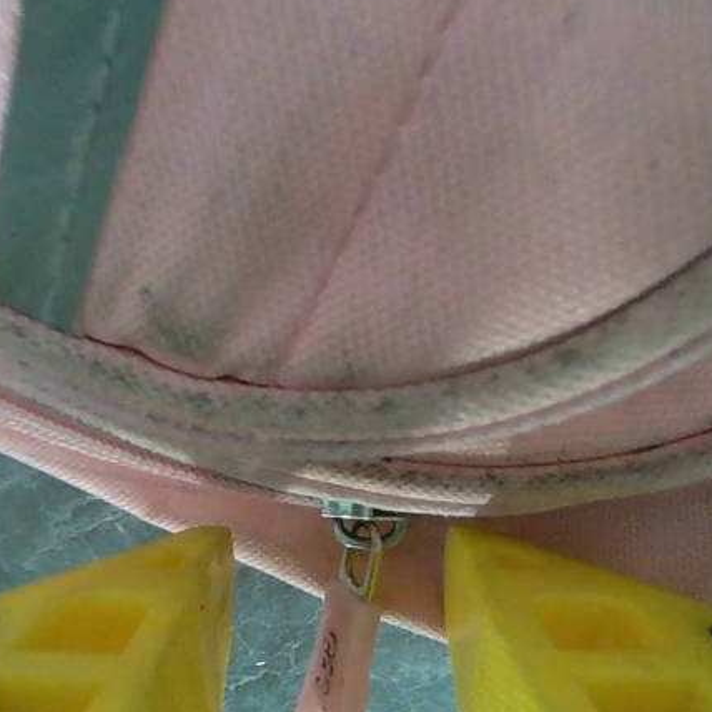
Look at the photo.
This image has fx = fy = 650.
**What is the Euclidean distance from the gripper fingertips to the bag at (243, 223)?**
5.6 cm

